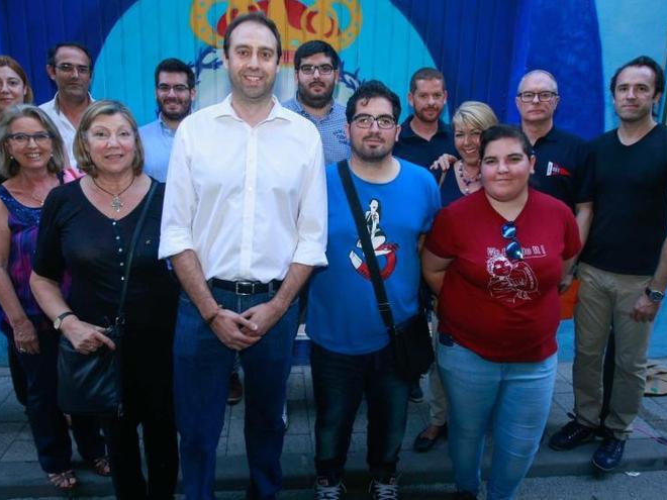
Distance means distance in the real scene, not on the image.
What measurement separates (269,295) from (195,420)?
2.28ft

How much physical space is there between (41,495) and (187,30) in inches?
129

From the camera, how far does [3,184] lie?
9.15 feet

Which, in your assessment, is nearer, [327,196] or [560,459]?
[327,196]

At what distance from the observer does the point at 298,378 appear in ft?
14.8

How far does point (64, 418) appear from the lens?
3.03 metres

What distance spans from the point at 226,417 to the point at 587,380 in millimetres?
2418

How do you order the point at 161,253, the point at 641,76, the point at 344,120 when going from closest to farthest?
the point at 161,253 → the point at 641,76 → the point at 344,120

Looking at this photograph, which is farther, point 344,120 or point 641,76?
point 344,120

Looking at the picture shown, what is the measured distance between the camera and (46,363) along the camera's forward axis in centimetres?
288

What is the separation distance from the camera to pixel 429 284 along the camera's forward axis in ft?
9.12

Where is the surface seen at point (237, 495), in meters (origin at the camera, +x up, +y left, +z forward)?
(-1.44, 0.56, 3.26)

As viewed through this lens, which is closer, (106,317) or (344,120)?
(106,317)

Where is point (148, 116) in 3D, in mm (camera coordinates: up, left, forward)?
(1044, 1450, 4365)

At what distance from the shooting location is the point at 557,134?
327 cm

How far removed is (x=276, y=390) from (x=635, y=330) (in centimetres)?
217

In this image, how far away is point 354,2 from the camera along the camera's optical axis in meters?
4.31

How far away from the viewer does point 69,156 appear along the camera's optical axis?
338 centimetres

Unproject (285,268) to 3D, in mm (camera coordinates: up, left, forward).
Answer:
(-82, 215, 2498)

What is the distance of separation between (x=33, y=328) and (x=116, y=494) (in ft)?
3.02

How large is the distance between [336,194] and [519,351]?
1.11 m

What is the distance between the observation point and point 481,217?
253cm

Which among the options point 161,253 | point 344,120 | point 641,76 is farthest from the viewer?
point 344,120
